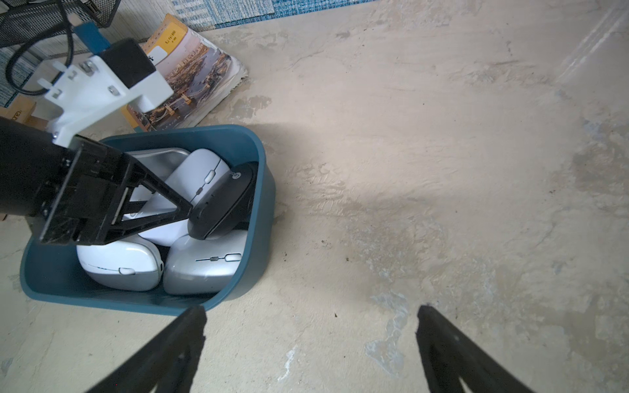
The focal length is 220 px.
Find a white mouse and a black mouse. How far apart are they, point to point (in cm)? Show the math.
White mouse: pixel (125, 265), depth ≈ 22.3 cm
Black mouse: pixel (226, 205), depth ≈ 21.7 cm
Offset across the image ≈ 11.9 cm
Depth offset = 22.3 - 21.7 = 0.6 cm
Straight-line distance = sqrt(offset across the image^2 + depth offset^2) = sqrt(11.9^2 + 0.6^2) = 11.9 cm
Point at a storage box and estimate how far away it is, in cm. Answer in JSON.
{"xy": [55, 280], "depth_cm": 22.4}
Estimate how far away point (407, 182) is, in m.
0.234
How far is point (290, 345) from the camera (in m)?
0.199
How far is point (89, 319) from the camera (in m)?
0.250
